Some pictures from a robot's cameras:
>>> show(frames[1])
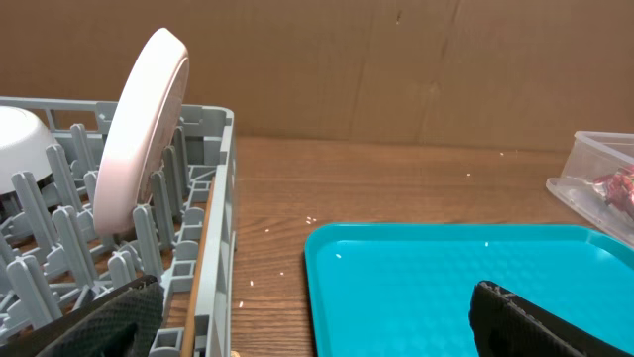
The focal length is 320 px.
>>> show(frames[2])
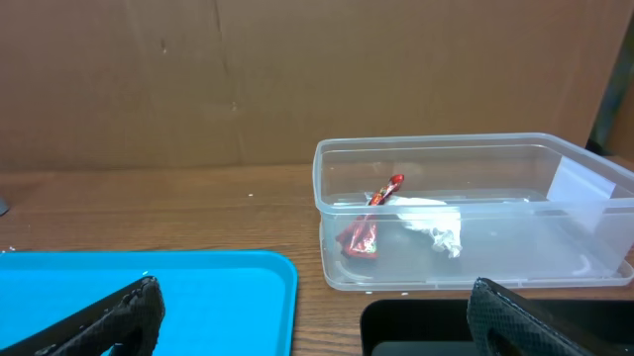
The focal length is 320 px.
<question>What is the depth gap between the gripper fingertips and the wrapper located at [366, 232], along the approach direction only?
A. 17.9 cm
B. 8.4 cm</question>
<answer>A. 17.9 cm</answer>
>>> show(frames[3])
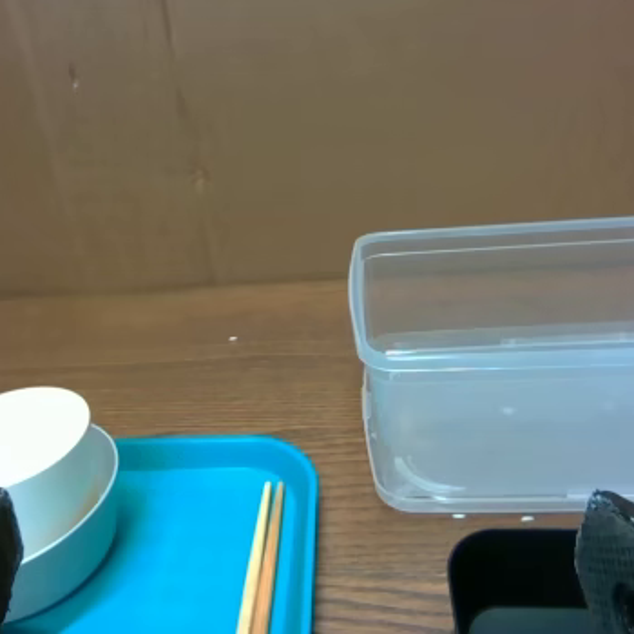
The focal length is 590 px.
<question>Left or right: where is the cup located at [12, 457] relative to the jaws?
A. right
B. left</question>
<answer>B. left</answer>
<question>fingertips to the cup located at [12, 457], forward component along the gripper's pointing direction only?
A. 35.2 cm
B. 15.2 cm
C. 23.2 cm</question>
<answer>B. 15.2 cm</answer>
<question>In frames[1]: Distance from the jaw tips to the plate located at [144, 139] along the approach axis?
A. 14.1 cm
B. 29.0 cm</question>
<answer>A. 14.1 cm</answer>
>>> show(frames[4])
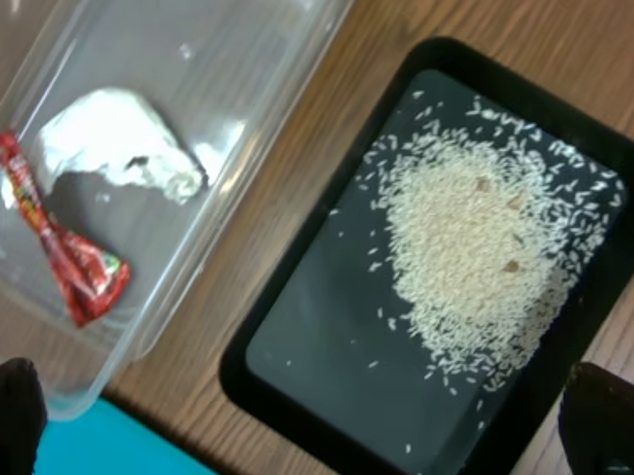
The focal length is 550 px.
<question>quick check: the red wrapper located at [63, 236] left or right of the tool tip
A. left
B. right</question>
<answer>A. left</answer>
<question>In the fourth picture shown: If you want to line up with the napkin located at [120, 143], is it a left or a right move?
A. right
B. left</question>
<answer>B. left</answer>
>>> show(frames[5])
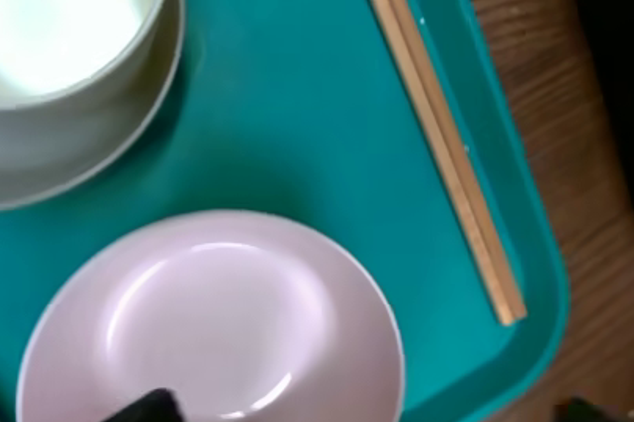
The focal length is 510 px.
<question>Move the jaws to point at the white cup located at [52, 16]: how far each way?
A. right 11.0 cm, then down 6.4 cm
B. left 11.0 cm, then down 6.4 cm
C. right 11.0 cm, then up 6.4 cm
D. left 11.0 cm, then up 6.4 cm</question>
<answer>D. left 11.0 cm, then up 6.4 cm</answer>
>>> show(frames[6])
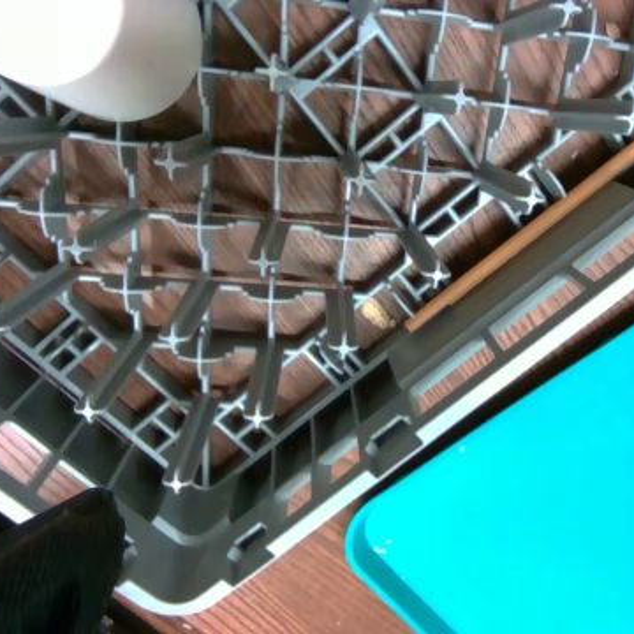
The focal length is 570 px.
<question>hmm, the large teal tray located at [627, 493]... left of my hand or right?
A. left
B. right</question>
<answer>B. right</answer>
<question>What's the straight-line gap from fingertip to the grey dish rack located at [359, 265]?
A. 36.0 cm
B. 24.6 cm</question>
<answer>B. 24.6 cm</answer>
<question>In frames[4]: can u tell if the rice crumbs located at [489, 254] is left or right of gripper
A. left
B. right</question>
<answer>B. right</answer>
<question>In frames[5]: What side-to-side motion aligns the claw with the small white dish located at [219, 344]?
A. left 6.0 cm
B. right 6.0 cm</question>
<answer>A. left 6.0 cm</answer>
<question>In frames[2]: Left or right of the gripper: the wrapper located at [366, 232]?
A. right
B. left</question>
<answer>A. right</answer>
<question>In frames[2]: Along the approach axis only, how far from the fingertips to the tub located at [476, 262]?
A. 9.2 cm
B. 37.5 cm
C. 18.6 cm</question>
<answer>C. 18.6 cm</answer>
